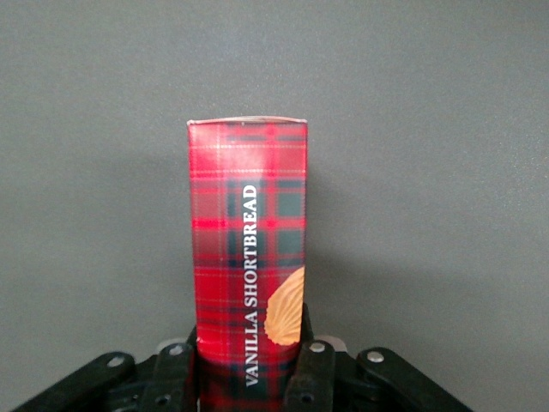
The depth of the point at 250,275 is 0.110 m.
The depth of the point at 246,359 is 0.114 m.
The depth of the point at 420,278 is 0.217 m.
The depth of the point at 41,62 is 0.205 m.
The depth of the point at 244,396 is 0.116 m.
